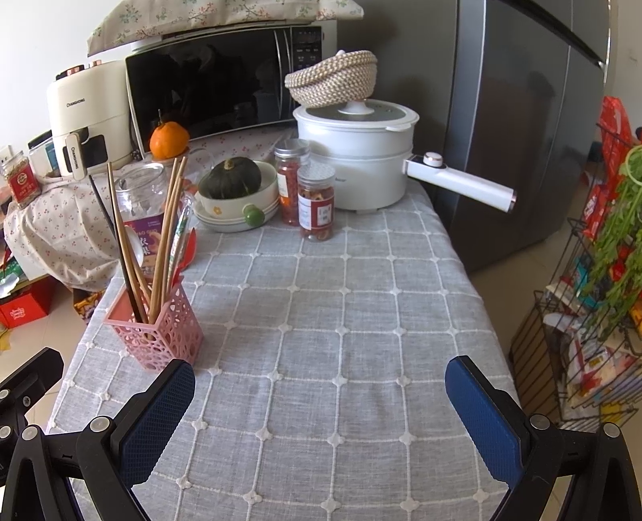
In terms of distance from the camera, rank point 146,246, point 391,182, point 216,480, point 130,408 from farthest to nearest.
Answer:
point 391,182 → point 146,246 → point 216,480 → point 130,408

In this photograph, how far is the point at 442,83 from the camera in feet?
1.646

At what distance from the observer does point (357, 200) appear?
0.527m

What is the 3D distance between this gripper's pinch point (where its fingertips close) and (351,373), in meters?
0.207

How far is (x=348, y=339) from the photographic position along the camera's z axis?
352mm

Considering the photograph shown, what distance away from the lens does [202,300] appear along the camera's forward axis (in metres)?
0.399

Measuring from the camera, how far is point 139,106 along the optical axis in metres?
0.479

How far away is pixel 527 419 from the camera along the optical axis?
2.50 inches

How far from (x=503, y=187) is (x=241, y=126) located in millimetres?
582

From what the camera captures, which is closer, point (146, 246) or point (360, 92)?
point (146, 246)

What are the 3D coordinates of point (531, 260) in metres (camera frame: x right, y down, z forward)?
(0.798, -0.033, 0.919)

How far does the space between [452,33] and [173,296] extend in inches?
26.46

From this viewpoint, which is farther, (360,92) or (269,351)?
(360,92)

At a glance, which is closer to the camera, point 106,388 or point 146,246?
point 106,388

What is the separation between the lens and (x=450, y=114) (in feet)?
1.722

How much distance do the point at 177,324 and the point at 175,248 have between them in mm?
84

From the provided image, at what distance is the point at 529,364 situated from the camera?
495 mm

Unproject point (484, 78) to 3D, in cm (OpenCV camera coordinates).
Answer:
(31.3, -36.8, 41.6)

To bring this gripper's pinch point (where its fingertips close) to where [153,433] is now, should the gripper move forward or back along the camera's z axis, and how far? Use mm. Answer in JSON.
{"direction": "back", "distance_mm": 59}

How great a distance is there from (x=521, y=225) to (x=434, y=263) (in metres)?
0.644

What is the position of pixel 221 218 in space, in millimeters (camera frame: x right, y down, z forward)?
(-174, -88, 486)

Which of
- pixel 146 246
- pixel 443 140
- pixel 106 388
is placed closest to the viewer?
pixel 106 388

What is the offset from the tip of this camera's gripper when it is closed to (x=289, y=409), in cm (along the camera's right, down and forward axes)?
(-3.5, 11.1, 15.5)

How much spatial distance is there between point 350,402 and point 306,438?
6.1 centimetres

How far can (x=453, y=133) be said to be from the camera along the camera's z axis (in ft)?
1.767

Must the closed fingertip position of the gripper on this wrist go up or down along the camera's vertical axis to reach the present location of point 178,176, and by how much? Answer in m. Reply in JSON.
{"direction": "up", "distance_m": 0.114}

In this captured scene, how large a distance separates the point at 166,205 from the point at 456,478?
36.8 cm
